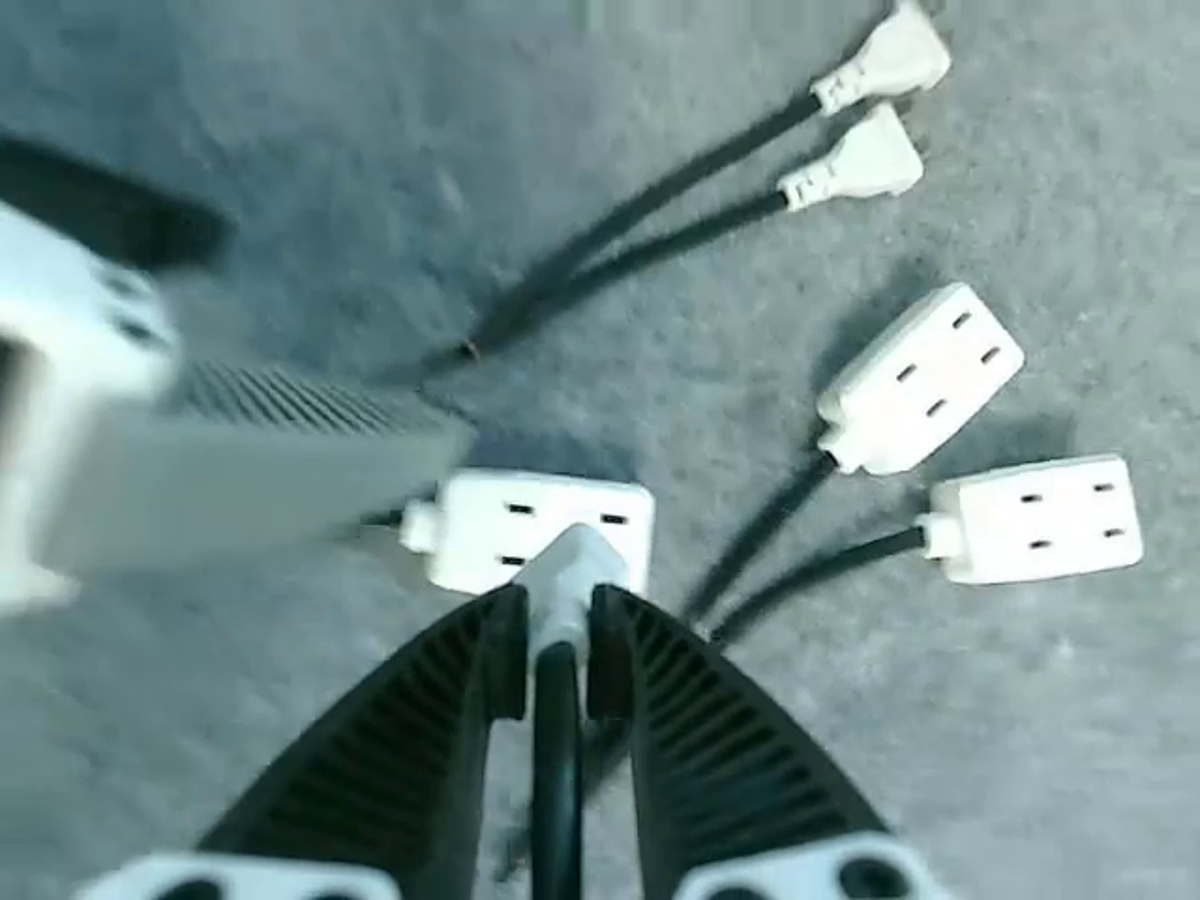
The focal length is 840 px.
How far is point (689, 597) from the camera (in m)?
0.222
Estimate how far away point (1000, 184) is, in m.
0.259
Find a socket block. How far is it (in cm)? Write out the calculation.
Location: (492, 527)
Opposite edges: (398, 531), (653, 531)
Size in pixels = 653 − 398 = 255 px
True size ≈ 6.1 cm
Depth = focal length × true size ÷ size in pixels = 840 × 6.1 ÷ 255 = 20.1 cm
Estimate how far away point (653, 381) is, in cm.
22.9
